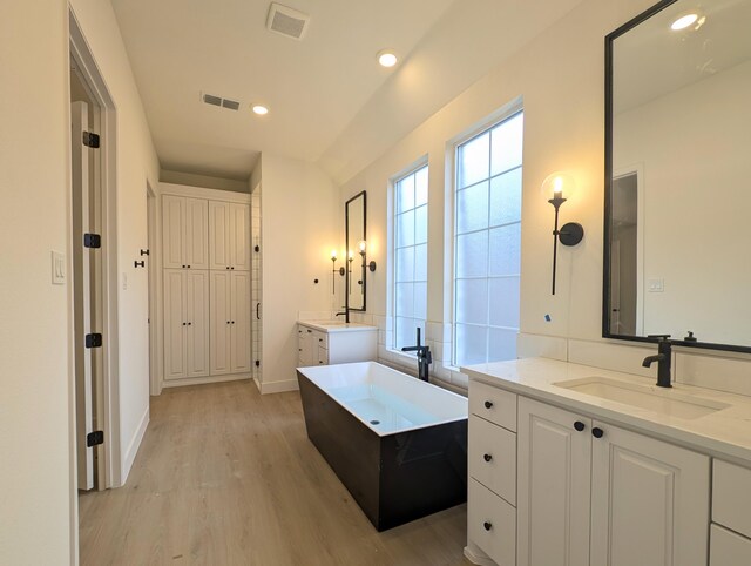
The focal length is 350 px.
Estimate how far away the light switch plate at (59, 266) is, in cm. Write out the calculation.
Opposite edges: (58, 252), (58, 285)
True size ≈ 12.5 cm
Apparent size = 285 - 252 = 33 px
Depth = focal length · true size / apparent size = 350 · 12.5 / 33 = 132.6 cm
